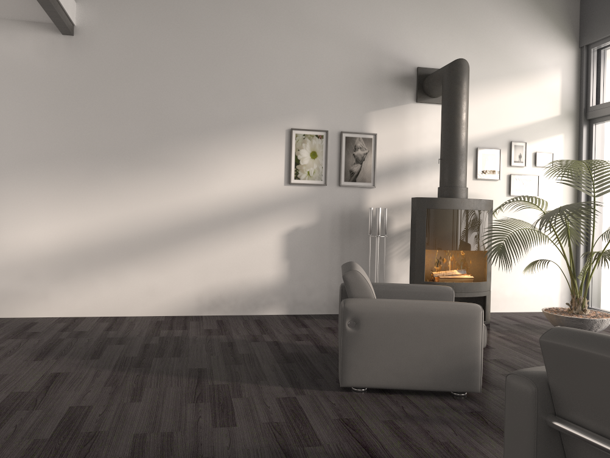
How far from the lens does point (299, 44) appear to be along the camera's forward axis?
5545 millimetres

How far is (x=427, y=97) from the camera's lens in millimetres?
5819

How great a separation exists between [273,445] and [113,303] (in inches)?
129

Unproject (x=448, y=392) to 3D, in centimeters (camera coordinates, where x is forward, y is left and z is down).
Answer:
(327, -86, 98)

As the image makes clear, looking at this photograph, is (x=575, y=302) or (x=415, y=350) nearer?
(x=415, y=350)

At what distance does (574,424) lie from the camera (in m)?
1.67

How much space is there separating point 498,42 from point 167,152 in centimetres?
385

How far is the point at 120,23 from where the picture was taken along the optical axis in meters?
5.18

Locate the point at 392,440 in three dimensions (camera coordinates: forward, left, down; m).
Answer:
(2.56, -0.41, 0.98)

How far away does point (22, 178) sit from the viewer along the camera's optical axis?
5.06m

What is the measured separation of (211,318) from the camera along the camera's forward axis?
529 centimetres

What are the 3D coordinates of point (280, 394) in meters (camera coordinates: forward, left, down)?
(3.15, 0.14, 0.95)

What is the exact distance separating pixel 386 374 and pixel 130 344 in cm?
210

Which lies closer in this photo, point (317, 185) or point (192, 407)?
point (192, 407)

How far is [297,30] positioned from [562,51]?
312cm

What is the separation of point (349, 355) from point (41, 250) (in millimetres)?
3398

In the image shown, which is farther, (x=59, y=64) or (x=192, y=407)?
(x=59, y=64)

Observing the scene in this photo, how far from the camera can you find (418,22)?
5.80 m

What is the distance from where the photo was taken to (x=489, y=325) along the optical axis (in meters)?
5.33

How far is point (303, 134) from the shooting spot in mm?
5567

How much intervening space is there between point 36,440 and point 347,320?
5.51ft

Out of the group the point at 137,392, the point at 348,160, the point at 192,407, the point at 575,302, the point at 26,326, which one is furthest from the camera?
the point at 348,160

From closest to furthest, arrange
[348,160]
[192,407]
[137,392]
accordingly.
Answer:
[192,407], [137,392], [348,160]
